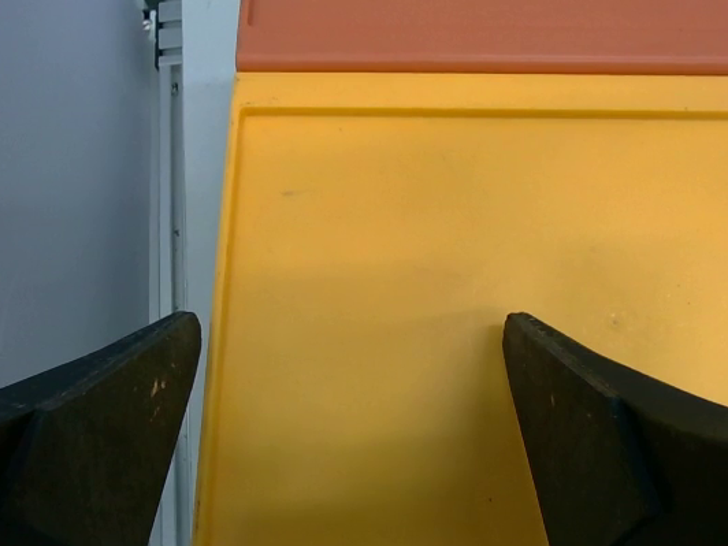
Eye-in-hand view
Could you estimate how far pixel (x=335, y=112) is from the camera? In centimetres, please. 16.9 cm.
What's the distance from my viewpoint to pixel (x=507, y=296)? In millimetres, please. 156 mm.
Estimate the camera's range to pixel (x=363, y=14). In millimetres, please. 178 mm.
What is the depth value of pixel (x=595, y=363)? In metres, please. 0.102 m.
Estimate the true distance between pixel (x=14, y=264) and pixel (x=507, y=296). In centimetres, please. 25.9 cm.
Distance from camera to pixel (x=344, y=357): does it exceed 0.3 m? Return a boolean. False
